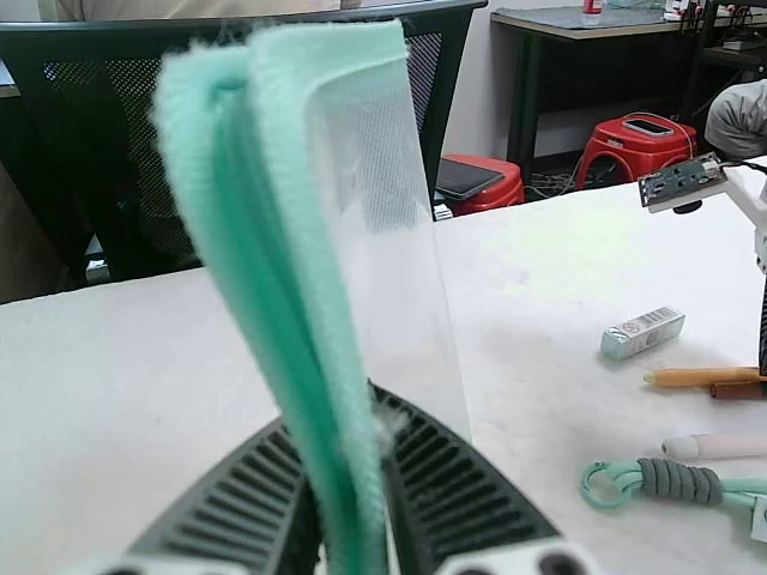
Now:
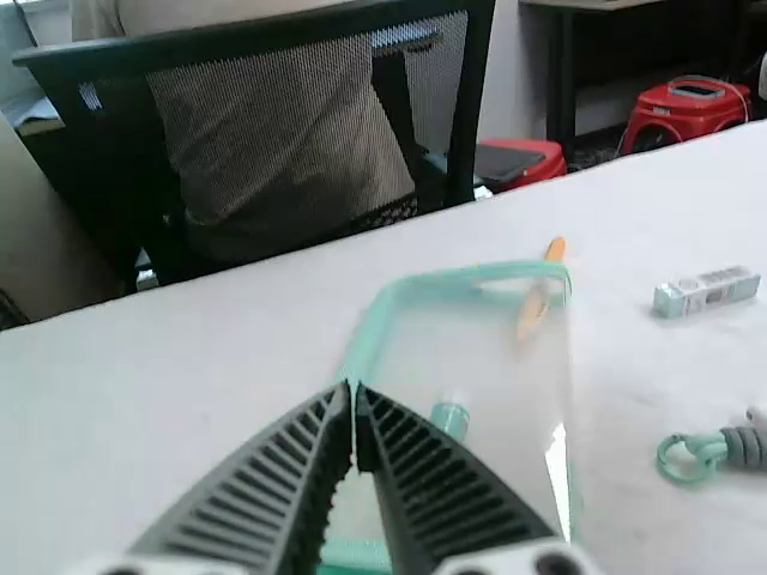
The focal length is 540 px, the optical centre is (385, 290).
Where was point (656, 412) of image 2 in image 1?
[586, 441]
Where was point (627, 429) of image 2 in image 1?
[559, 456]
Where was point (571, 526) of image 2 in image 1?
hidden
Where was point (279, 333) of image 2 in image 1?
[232, 338]
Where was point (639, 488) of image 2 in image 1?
[566, 513]
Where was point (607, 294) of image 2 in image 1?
[550, 323]
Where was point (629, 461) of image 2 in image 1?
[559, 487]
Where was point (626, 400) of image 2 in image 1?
[560, 428]
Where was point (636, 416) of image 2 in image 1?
[569, 444]
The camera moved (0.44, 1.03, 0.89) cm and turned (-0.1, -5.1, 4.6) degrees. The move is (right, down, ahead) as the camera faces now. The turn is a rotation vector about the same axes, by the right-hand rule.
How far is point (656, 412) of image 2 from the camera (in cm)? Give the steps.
Match in image 1: (586, 441)
Lens distortion: small
Corrected for the turn = (586, 441) rotated by (0.1, 5.1, -4.6) degrees = (655, 427)
Shift in y = 427 - 412 = 15 px
Pixels from centre = 427 - 290 = 137 px
Depth = (focal length · move down - pixels from centre · move ahead) / shift = (540 · 1.03 - 137 · 0.89) / 15 = (556.2 - 121.93) / 15 = 434.27 / 15 = 29.0 cm
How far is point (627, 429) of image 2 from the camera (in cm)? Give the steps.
Match in image 1: (559, 456)
Lens distortion: small
Corrected for the turn = (559, 456) rotated by (0.1, 5.1, -4.6) degrees = (627, 444)
Shift in y = 444 - 429 = 15 px
Pixels from centre = 444 - 290 = 154 px
Depth = (focal length · move down - pixels from centre · move ahead) / shift = (540 · 1.03 - 154 · 0.89) / 15 = (556.2 - 137.06) / 15 = 419.14 / 15 = 27.9 cm
